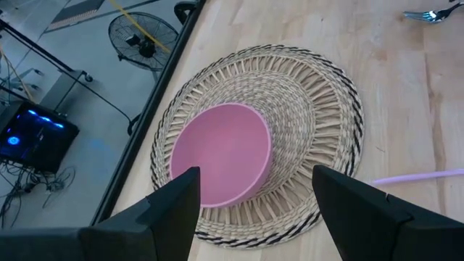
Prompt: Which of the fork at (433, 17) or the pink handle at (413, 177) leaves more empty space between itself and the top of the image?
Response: the pink handle

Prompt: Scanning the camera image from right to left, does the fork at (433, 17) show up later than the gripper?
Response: no

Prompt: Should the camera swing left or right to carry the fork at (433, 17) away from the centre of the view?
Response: left

